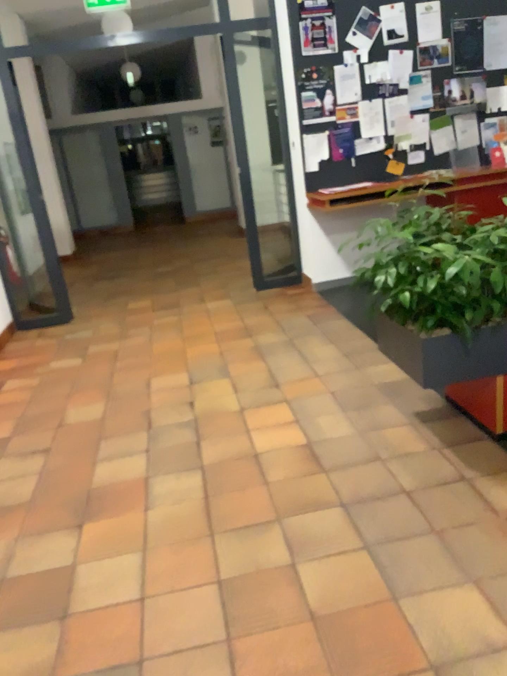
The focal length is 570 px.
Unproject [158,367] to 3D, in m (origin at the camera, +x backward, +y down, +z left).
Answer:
(-3.86, 0.25, 0.64)

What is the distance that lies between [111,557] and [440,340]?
1.49 m

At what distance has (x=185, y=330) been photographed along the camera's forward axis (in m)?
4.57

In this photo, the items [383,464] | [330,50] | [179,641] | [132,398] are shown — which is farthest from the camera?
[330,50]

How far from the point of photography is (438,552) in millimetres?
1854

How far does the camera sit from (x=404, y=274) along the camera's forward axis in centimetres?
222

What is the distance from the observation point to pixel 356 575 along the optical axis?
180 centimetres

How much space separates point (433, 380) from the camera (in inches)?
89.6

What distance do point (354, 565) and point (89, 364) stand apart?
109 inches

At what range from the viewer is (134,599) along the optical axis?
5.98ft

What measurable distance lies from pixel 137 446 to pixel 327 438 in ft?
3.09

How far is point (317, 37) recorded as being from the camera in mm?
4605

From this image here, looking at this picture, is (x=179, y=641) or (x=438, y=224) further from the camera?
(x=438, y=224)

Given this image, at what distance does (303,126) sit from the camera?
4.82 metres

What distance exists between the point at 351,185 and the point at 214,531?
3.49m

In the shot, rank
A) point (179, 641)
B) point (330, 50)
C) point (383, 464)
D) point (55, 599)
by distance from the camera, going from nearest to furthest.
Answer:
point (179, 641) → point (55, 599) → point (383, 464) → point (330, 50)

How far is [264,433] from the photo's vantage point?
2791mm

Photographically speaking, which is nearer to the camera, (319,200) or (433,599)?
(433,599)

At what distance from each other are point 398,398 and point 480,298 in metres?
0.95

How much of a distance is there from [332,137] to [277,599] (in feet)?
13.3

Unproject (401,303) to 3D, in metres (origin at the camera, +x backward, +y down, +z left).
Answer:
(-2.21, -0.11, -0.58)

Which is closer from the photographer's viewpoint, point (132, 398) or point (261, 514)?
point (261, 514)

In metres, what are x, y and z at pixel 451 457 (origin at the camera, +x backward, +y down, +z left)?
(-2.36, 0.53, -0.83)
